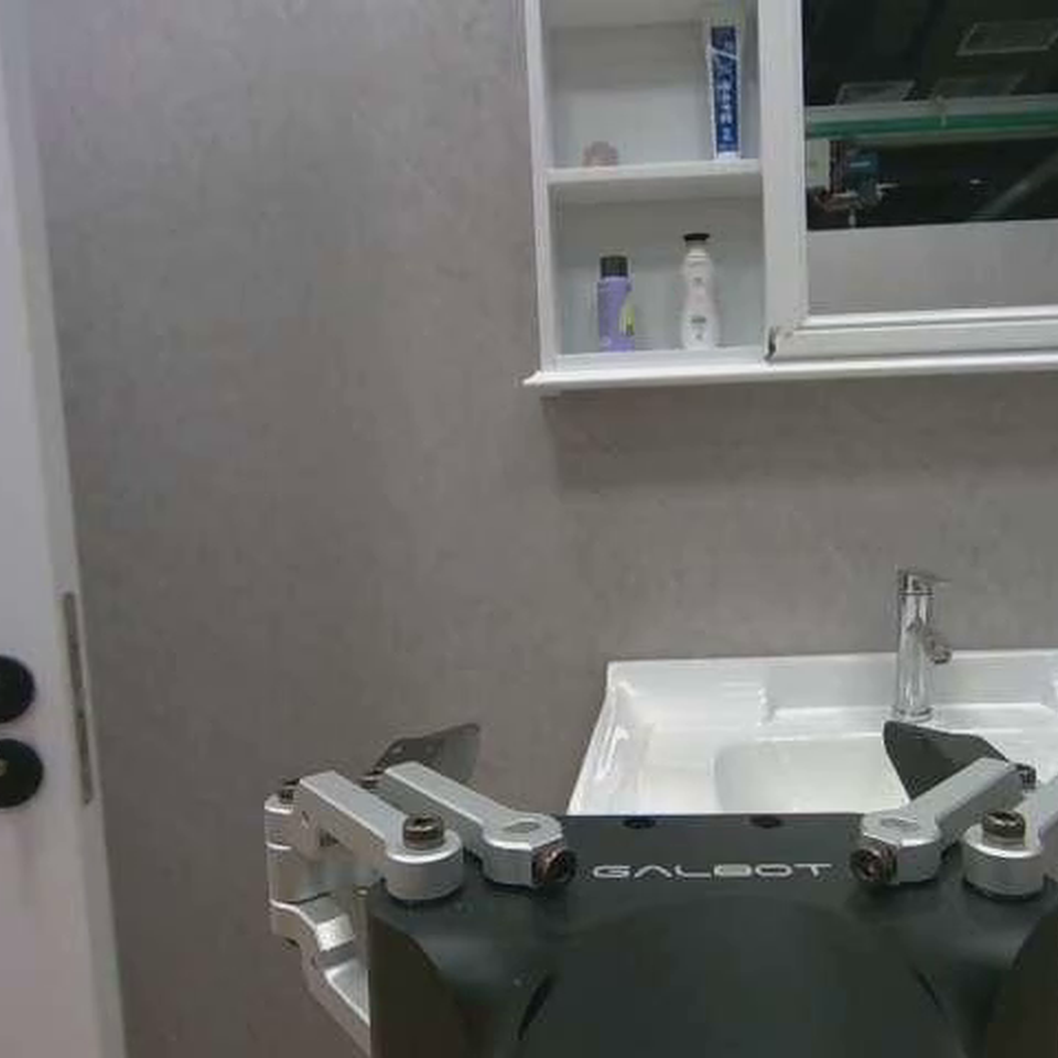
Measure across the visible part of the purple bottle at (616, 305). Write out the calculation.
True size ~ 11.0 cm
Edges: (616, 256), (616, 349)
Apparent size = 349 - 256 = 93 px
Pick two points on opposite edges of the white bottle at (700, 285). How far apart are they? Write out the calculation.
True size ~ 13.4 cm
Edges: (700, 234), (700, 349)
Apparent size = 349 - 234 = 115 px
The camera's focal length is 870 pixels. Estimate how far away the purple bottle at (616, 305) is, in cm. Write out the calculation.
Depth = focal length * true size / apparent size = 870 * 11.0 / 93 = 102.9 cm
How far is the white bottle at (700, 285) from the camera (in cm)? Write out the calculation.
Depth = focal length * true size / apparent size = 870 * 13.4 / 115 = 101.4 cm
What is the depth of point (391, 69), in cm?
108.4
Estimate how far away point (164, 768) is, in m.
1.199
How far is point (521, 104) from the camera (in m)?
1.081
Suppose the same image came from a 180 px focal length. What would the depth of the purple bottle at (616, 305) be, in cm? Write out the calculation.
Depth = focal length * true size / apparent size = 180 * 11.0 / 93 = 21.3 cm
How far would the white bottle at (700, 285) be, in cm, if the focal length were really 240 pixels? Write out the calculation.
Depth = focal length * true size / apparent size = 240 * 13.4 / 115 = 28.0 cm
